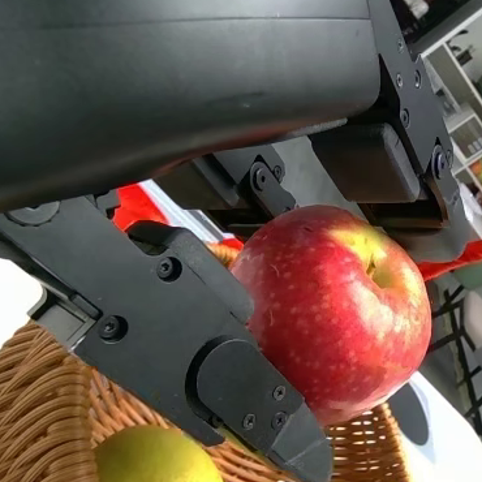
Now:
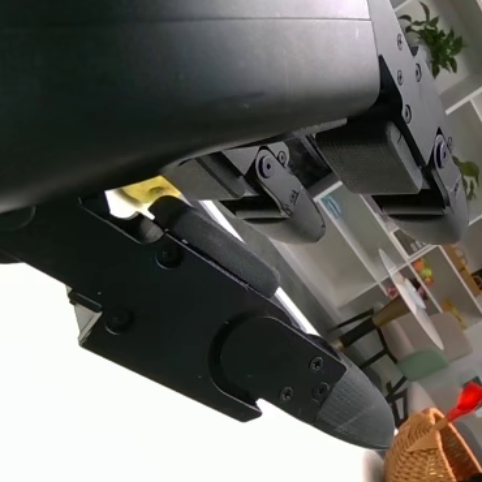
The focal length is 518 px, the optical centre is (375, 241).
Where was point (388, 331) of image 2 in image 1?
hidden
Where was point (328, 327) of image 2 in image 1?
hidden
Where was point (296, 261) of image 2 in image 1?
hidden
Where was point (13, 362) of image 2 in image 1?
out of view
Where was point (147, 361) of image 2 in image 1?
on the gripper
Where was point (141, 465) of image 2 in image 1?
out of view
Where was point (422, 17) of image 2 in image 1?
out of view
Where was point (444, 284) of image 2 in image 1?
out of view
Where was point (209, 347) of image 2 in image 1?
on the gripper
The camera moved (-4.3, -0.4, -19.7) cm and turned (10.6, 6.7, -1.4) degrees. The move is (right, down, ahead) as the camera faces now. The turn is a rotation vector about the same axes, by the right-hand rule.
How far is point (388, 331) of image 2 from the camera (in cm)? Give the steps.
In image 1: hidden, so can't triangulate
Depth by eye ≈ 330.9 cm
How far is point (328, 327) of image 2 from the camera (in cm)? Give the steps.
In image 1: hidden, so can't triangulate
Depth by eye ≈ 363.2 cm
